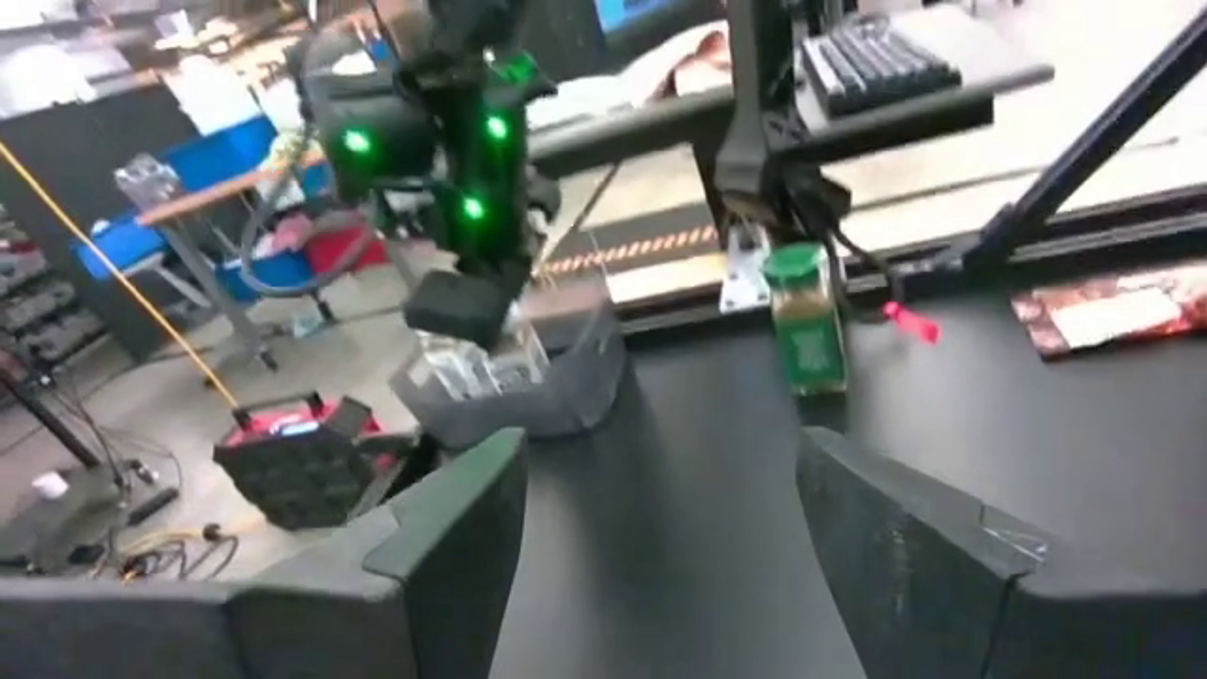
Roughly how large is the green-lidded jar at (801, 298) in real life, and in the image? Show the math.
Actual size ≈ 11.1 cm
Endpoints: (791, 246), (820, 392)
Size in pixels = √((820 − 791)² + (392 − 246)²) = 149 px
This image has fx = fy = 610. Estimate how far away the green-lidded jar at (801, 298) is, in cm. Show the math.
Depth = focal length × actual size ÷ size in pixels = 610 × 11.1 ÷ 149 = 45.4 cm
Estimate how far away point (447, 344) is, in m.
0.56
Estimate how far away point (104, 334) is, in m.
4.96
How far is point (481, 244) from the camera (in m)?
0.42
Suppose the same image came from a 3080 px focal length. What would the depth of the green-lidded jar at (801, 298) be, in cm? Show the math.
Depth = focal length × actual size ÷ size in pixels = 3080 × 11.1 ÷ 149 = 229.4 cm
